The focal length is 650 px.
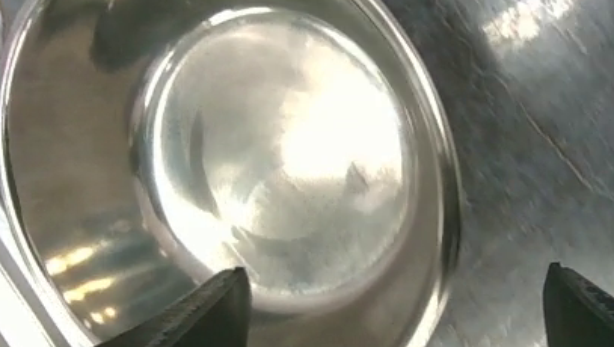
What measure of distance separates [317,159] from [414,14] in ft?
0.17

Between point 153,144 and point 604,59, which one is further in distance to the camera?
point 153,144

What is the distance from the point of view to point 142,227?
0.24 meters

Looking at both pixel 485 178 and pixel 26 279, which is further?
pixel 26 279

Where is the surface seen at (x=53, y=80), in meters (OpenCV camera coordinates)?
(-0.072, -0.027, 0.203)

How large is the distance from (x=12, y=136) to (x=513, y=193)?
0.473ft

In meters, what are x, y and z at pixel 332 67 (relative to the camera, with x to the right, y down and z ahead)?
(0.008, -0.031, 0.194)

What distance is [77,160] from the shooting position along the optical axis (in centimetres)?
21.9

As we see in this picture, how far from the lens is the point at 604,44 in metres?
0.16

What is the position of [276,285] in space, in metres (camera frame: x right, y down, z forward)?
(-0.009, 0.038, 0.220)

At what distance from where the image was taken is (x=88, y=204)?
223 millimetres

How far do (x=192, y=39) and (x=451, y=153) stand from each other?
0.10 meters

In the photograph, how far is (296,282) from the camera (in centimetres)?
21.6

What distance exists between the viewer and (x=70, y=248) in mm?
214

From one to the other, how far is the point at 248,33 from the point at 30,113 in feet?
0.22

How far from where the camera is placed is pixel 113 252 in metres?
0.23

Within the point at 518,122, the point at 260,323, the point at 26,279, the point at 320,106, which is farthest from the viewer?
the point at 26,279

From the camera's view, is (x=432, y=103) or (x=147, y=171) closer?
(x=432, y=103)

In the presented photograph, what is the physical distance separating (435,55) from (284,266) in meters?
0.09

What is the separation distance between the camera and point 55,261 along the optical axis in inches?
8.21

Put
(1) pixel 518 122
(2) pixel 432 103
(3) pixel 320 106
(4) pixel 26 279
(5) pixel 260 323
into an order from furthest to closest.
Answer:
(4) pixel 26 279 → (5) pixel 260 323 → (3) pixel 320 106 → (1) pixel 518 122 → (2) pixel 432 103

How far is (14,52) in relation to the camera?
0.19 meters

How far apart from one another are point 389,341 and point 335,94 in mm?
74
